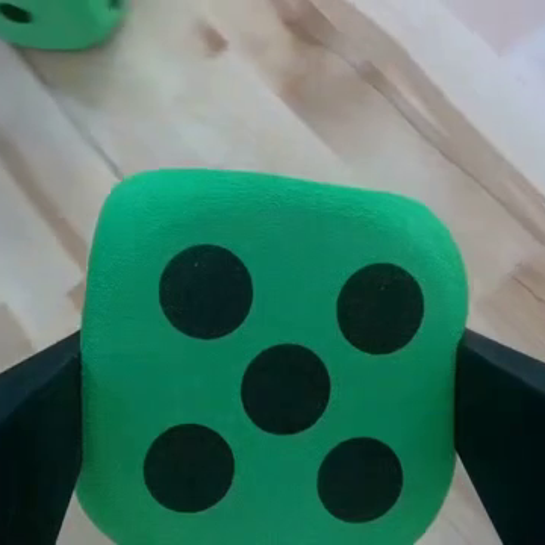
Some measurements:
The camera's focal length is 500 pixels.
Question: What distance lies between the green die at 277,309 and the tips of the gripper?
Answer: 22 millimeters

